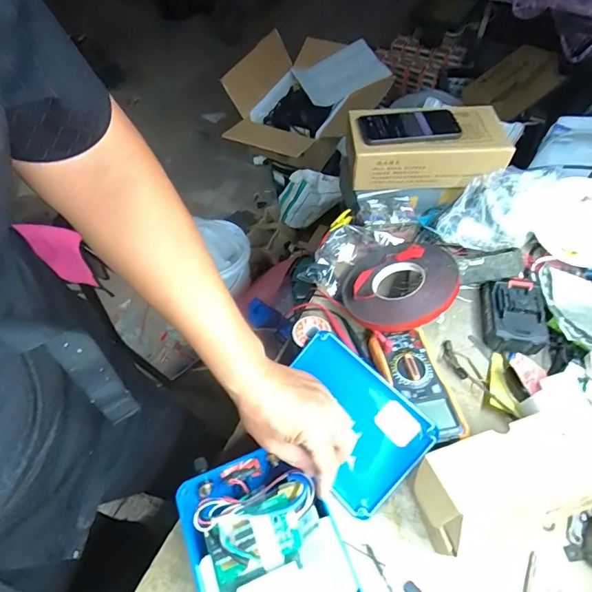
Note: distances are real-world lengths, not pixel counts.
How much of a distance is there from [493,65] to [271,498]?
63.12 inches

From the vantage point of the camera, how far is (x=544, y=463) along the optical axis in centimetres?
41.5

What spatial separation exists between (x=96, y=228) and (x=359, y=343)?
404mm

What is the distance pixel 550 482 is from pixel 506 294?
0.264 meters

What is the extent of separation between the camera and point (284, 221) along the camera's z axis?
1.532 meters

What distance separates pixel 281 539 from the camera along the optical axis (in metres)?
0.418

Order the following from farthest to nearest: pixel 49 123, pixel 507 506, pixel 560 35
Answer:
1. pixel 560 35
2. pixel 507 506
3. pixel 49 123

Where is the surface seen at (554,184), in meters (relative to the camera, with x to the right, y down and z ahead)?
(0.413, -0.178, 0.646)

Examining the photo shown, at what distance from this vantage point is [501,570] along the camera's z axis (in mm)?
454

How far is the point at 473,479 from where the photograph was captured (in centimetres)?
42.3

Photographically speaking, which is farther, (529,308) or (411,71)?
(411,71)

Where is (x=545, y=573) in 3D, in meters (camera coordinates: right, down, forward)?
(0.281, 0.313, 0.456)

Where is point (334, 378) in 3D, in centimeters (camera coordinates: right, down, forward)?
(5.1, 11.1, 54.0)

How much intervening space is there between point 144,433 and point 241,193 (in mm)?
1455

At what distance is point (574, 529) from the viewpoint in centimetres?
47.4

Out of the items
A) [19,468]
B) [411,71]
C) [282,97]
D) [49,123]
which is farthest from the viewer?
[411,71]

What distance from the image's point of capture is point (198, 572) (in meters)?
0.419

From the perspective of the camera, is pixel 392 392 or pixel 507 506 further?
pixel 392 392

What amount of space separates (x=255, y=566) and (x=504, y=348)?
0.440m

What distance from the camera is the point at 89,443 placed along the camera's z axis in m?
0.454

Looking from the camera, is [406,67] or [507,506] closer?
[507,506]

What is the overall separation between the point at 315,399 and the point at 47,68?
0.346 metres

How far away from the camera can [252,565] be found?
15.94 inches
